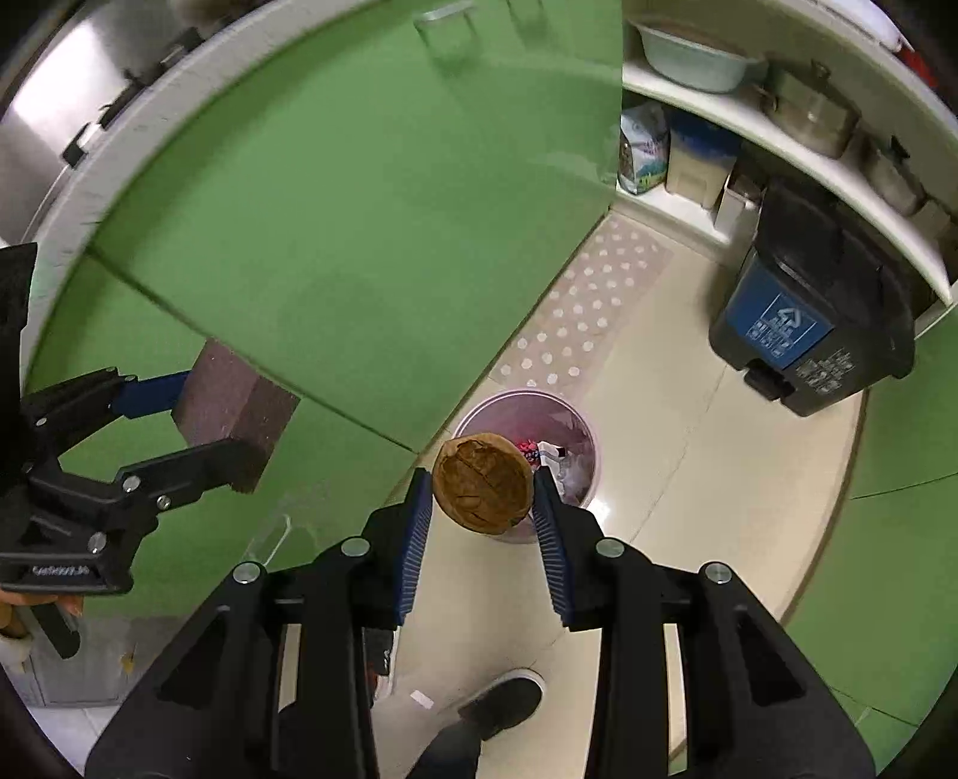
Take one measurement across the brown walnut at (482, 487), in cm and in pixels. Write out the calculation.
Physical size ≈ 3.5 cm
Edge pixels: (480, 433), (484, 534)
Size in pixels = √((484 − 480)² + (534 − 433)²) = 101 px
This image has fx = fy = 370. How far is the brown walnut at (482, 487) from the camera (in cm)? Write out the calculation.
Depth = focal length × physical size ÷ size in pixels = 370 × 3.5 ÷ 101 = 12.8 cm
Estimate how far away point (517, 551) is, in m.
0.70
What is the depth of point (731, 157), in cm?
56.7
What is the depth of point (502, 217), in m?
0.51
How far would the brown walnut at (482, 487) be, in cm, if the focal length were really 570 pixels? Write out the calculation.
Depth = focal length × physical size ÷ size in pixels = 570 × 3.5 ÷ 101 = 19.8 cm
